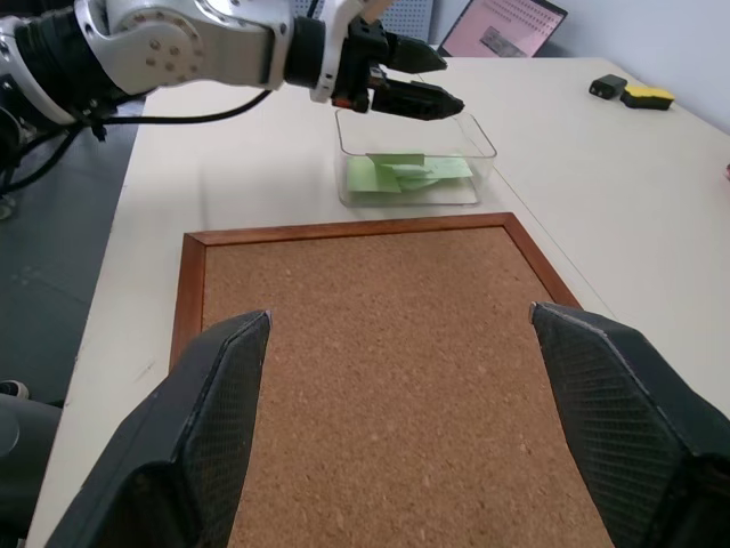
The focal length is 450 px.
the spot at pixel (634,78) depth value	0.773 meters.
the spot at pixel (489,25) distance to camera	0.956 meters.
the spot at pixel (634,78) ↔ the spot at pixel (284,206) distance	0.716 meters.
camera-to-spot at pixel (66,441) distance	0.243 meters.
